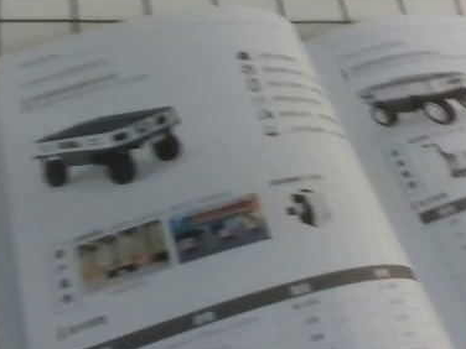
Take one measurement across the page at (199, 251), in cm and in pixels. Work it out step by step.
Real span ≈ 18.6 cm
Opposite edges: (18, 277), (389, 226)
Apparent span = √((389 - 18)² + (277 - 226)²) = 374 px
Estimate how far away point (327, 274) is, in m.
0.35
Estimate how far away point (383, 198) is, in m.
0.41
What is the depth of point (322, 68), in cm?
46.1
